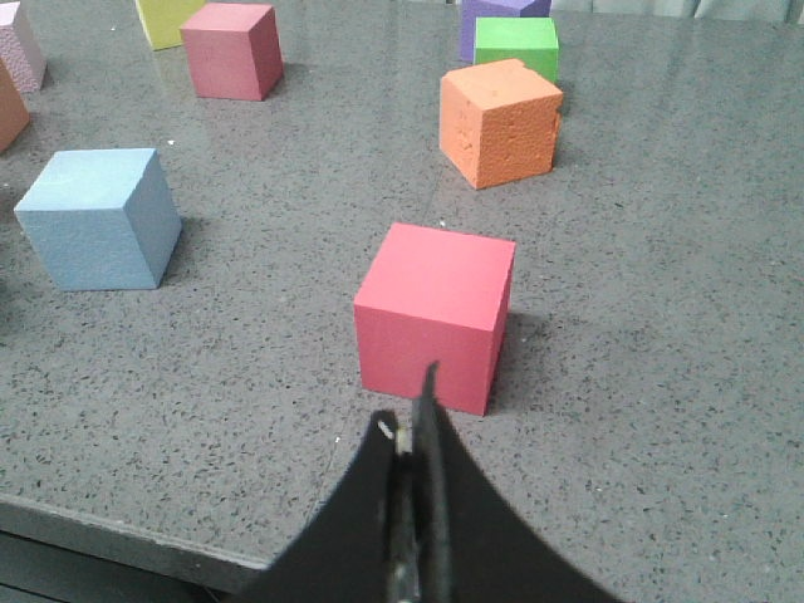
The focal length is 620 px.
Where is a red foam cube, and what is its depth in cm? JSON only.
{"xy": [431, 300], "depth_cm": 26.6}
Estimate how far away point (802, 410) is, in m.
0.291
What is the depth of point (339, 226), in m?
0.405
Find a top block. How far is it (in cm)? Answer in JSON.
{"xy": [20, 53], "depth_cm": 54.2}
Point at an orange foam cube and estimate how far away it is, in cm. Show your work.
Pixel: (500, 119)
Endpoints: (501, 60), (501, 184)
Size in the image = 184 − 60 = 124 px
True size ≈ 8.7 cm
Depth = focal length × true size / size in the image = 620 × 8.7 / 124 = 43.5 cm
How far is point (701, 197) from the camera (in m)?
0.416
